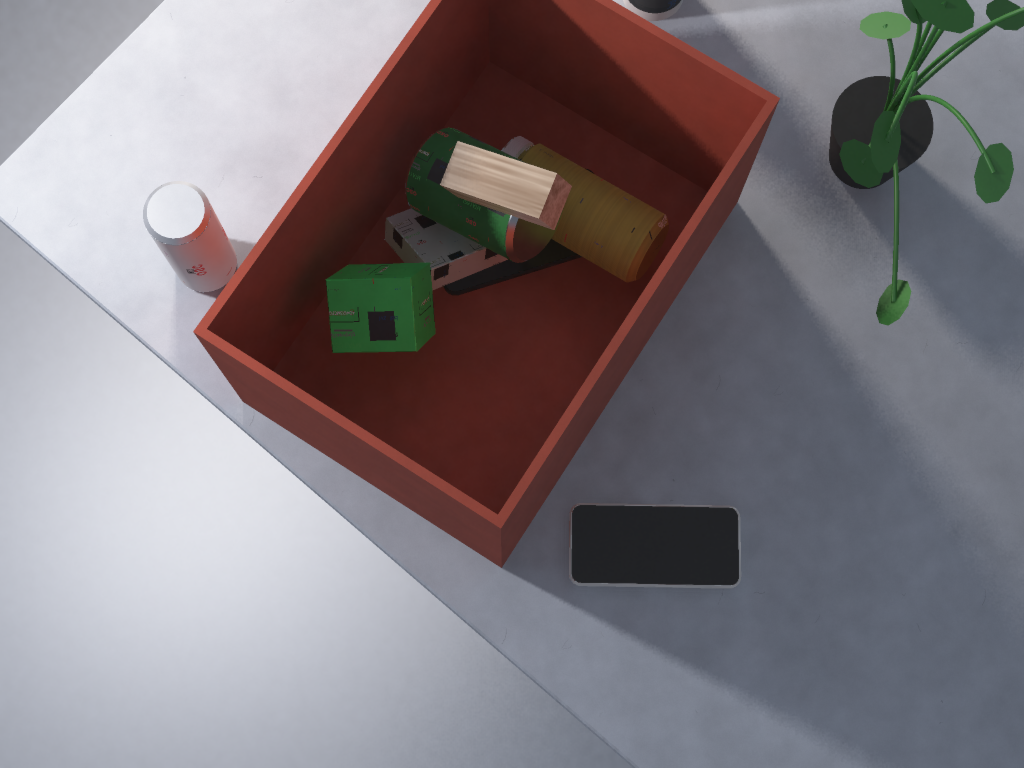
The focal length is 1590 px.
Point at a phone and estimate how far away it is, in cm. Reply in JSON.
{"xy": [654, 545], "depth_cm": 130.3}
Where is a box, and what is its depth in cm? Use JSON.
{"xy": [380, 307], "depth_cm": 123.1}
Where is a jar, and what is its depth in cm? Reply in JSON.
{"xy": [599, 216], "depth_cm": 127.9}
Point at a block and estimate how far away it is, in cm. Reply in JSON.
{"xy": [506, 185], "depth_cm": 117.9}
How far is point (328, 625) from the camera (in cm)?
216.7
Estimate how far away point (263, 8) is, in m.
1.424
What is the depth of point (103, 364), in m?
2.253
